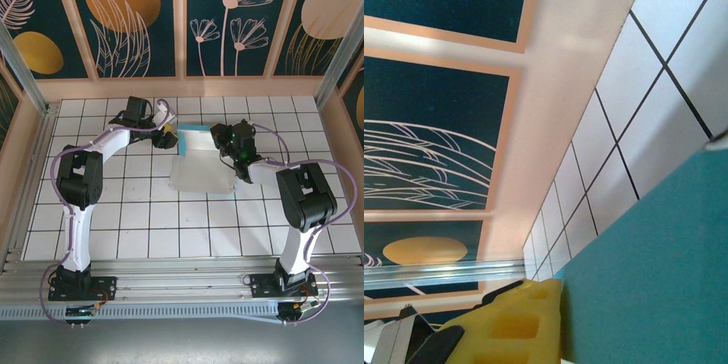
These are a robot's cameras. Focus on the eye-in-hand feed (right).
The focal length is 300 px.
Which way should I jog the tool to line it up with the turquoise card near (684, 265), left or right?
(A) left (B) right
(B) right
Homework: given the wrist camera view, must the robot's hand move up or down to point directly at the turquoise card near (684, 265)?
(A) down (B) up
(B) up
